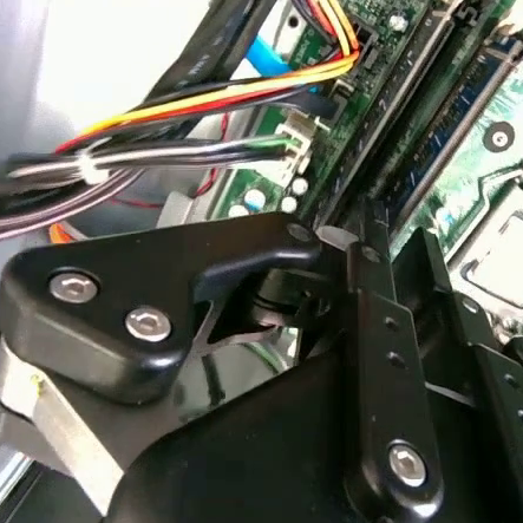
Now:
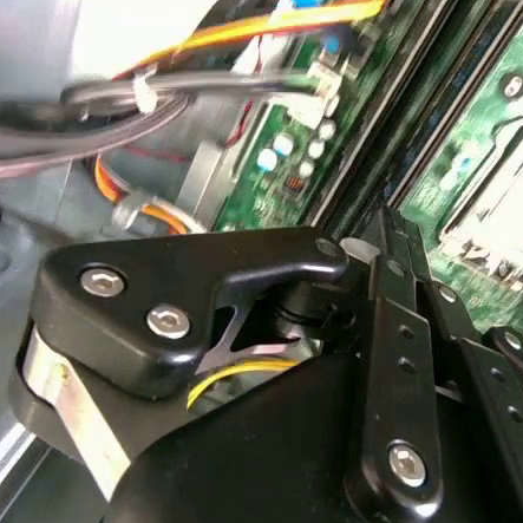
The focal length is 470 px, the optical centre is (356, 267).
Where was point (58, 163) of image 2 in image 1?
[1, 239]
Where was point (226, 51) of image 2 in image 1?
[180, 120]
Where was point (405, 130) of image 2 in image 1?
[386, 180]
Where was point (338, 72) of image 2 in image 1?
[308, 130]
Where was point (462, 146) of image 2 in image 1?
[446, 198]
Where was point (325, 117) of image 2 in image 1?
[297, 174]
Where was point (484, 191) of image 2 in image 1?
[473, 242]
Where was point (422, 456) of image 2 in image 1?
on the gripper
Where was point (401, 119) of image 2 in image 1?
[382, 171]
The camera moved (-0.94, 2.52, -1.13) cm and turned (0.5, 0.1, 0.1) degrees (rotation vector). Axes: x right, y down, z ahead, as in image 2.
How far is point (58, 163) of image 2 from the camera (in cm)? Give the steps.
Match in image 1: (1, 239)
Lens distortion: too large to triangulate
Depth by eye ≈ 14.3 cm
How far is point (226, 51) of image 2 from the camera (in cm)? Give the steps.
Match in image 1: (180, 120)
Lens distortion: small
Without the rotation = (180, 120) rotated by (-0.5, -0.1, -0.1) degrees = (179, 125)
Shift in y = 125 - 51 = 74 px
Pixels from centre = 125 - 267 = -142 px
Depth = (focal length * move down - pixels from centre * move ahead) / shift = (470 * 2.52 - (-142) * (-1.13)) / 74 = (1184.4 - 160.46) / 74 = 1023.94 / 74 = 13.8 cm
